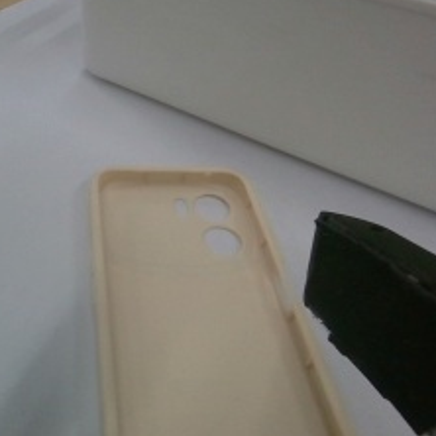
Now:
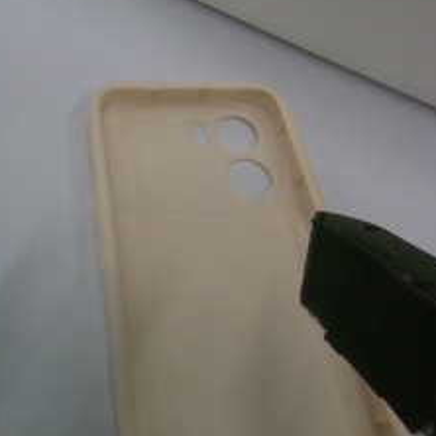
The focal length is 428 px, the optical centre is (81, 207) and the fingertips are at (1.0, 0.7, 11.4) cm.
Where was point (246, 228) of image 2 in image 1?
[219, 280]
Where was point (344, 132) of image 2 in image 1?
[304, 209]
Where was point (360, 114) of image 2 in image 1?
[317, 196]
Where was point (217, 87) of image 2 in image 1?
[194, 170]
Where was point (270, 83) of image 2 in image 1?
[238, 169]
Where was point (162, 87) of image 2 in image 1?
[149, 170]
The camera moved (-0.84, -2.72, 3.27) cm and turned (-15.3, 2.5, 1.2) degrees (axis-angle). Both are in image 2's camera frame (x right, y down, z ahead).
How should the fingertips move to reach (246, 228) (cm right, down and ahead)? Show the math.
Match in image 1: (219, 280)
Lens distortion: small
Corrected for the turn = (219, 280) rotated by (15.3, -2.5, -1.2) degrees = (198, 162)
Shift in y = 162 − 228 = -66 px
Pixels from centre = 162 − 207 = -45 px
Depth = (focal length × move down − pixels from centre × move ahead) ÷ shift = (428 × (-2.72) − (-45) × 3.27) ÷ (-66) = (-1164.16 − (-147.15)) ÷ (-66) = -1017.01 ÷ (-66) = 15.4 cm
Right of the camera = (x − centre x) × depth ÷ focal length = (246 − 81) × 15.4 ÷ 428 = 5.9 cm
Down from the camera = (y − centre y) × depth ÷ focal length = (228 − 207) × 15.4 ÷ 428 = 0.8 cm
Offset = (right, down, depth) − fingertips = (5.9, 0.8, 15.4) − (1.0, 0.7, 11.4) = (4.9, 0.1, 4.0) cm
Between the fingers? no
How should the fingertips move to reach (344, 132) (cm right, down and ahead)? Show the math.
Match in image 1: (304, 209)
Lens distortion: small
Corrected for the turn = (304, 209) rotated by (15.3, -2.5, -1.2) degrees = (287, 89)
Shift in x = 287 − 344 = -57 px
Pixels from centre = 287 − 81 = 206 px
Depth = (focal length × move right − pixels from centre × move ahead) ÷ shift = (428 × (-0.84) − 206 × 3.27) ÷ (-57) = (-359.52 − 673.62) ÷ (-57) = -1033.14 ÷ (-57) = 18.1 cm
Right of the camera ≈ 11.3 cm
Down from the camera ≈ -3.2 cm
Offset = (right, down, depth) − fingertips = (11.3, -3.2, 18.1) − (1.0, 0.7, 11.4) = (10.3, -3.9, 6.7) cm
Between the fingers? no
